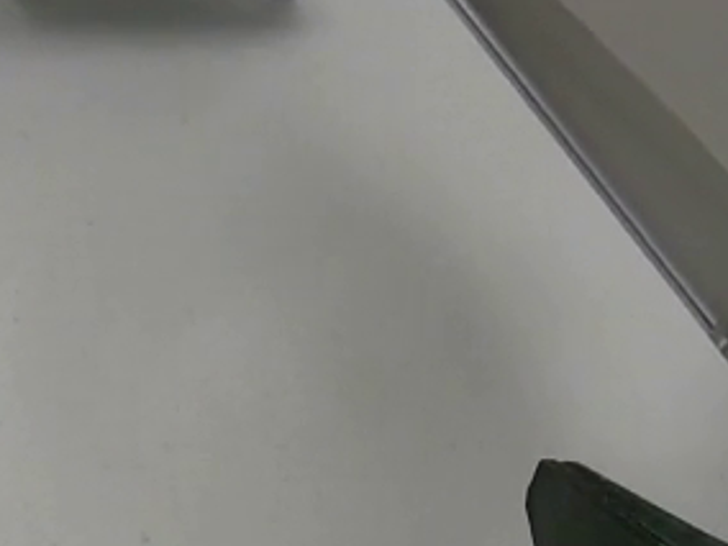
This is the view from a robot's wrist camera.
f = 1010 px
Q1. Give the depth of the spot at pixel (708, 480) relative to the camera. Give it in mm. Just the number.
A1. 590

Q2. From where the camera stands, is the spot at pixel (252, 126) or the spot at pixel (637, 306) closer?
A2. spot at pixel (252, 126)

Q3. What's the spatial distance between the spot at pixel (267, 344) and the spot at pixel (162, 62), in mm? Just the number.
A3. 148

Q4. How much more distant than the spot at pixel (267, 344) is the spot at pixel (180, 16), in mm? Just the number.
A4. 77

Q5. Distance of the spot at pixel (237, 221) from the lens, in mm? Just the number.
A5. 449

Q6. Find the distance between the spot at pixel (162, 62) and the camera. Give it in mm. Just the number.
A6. 472

